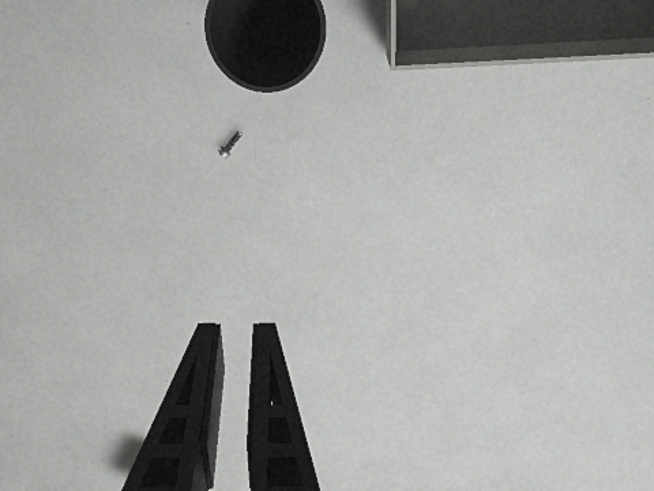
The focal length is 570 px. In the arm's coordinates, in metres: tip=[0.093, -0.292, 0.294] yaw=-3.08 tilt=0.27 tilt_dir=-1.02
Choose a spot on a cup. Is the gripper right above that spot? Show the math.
Cup: pixel (266, 41)
Going straight down, the gripper lands at: (324, 96)
Error right in the picture ≈ -0.041 m
Error up in the picture ≈ 0.038 m
Picture right, in the arm's axes = (cos(yaw), sin(yaw)) = (cos(-3.08), sin(-3.08)) = (-0.998, -0.062)
Picture up, in the arm's axes = (-sin(yaw), cos(yaw)) = (0.062, -0.998)
Move = error right × picture right + error up × picture up = -0.041 × (-0.998, -0.062) + 0.038 × (0.062, -0.998) = (0.043, -0.035) m
New position = tip + move = (0.093, -0.292) + (0.043, -0.035) = (0.136, -0.327) m
Distance to move = √(0.043² + (-0.035)²) = 0.055 m
Lined up (within 0.02 m)? 0.055 ≥ 0.02, so no
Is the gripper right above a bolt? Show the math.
Bolt: pixel (229, 145)
Going straight down, the gripper lands at: (324, 96)
Error right in the picture ≈ -0.070 m
Error up in the picture ≈ -0.037 m
Picture right, in the arm's axes = (cos(yaw), sin(yaw)) = (cos(-3.08), sin(-3.08)) = (-0.998, -0.062)
Picture up, in the arm's axes = (-sin(yaw), cos(yaw)) = (0.062, -0.998)
Move = error right × picture right + error up × picture up = -0.070 × (-0.998, -0.062) + (-0.037) × (0.062, -0.998) = (0.068, 0.041) m
New position = tip + move = (0.093, -0.292) + (0.068, 0.041) = (0.161, -0.251) m
Distance to move = √(0.068² + 0.041²) = 0.079 m
Lined up (within 0.02 m)? 0.079 ≥ 0.02, so no
